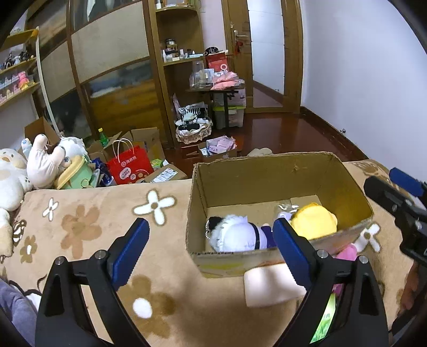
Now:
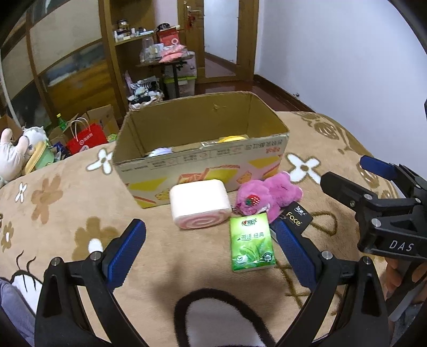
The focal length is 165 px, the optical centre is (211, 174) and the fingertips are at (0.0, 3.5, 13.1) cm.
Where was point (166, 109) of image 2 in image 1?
[238, 165]
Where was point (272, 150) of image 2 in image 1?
[354, 233]
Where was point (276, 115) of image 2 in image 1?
[358, 187]
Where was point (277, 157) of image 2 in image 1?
[355, 236]
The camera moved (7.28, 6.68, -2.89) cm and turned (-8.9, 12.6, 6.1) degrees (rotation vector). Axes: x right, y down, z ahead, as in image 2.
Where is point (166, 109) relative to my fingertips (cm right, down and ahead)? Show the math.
In image 1: (238, 165)
Lens distortion: too large to triangulate
Depth ≈ 28.1 cm
Right of the camera ≈ -8.3 cm
Down from the camera ≈ -12.0 cm
Offset = (right, down, depth) - fingertips = (-8.3, -12.0, 28.1) - (0.0, 3.5, 13.1) = (-8.3, -15.5, 15.0) cm
If I closed now, would that point be between the fingertips? no
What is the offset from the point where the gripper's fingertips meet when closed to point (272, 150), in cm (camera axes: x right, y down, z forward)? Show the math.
In image 1: (354, 233)
Lens distortion: too large to triangulate
Depth ≈ 22.1 cm
Right of the camera ≈ 8.6 cm
Down from the camera ≈ -3.3 cm
Offset = (right, down, depth) - fingertips = (8.6, -3.3, 22.1) - (0.0, 3.5, 13.1) = (8.6, -6.8, 9.0) cm
If I closed now, would that point be between the fingertips? no
